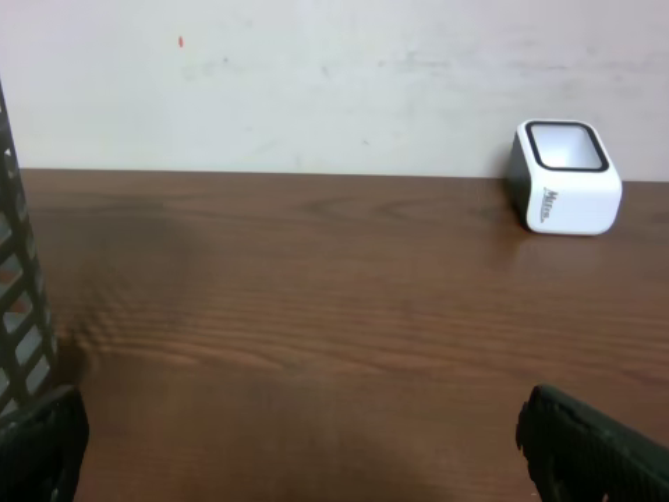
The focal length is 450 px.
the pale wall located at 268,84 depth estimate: 0.552 m
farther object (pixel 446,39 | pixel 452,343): pixel 446,39
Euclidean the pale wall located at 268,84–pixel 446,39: 0.213 m
